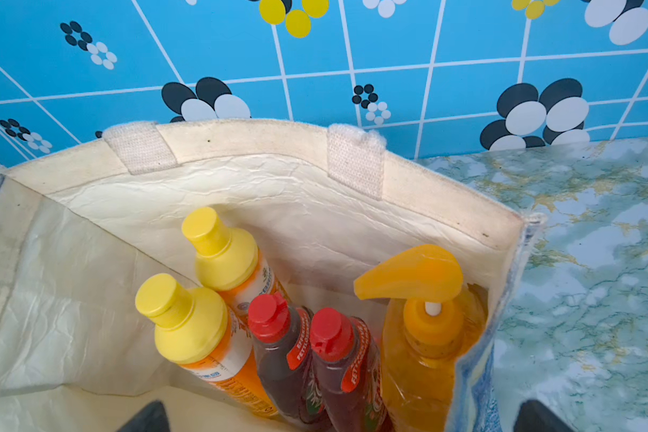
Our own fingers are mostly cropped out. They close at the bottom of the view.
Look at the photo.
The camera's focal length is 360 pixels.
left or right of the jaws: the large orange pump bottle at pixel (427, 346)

right

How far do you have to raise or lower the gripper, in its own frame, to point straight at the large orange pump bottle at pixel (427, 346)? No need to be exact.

7 centimeters down

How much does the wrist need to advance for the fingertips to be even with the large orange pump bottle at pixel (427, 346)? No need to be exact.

about 10 centimeters

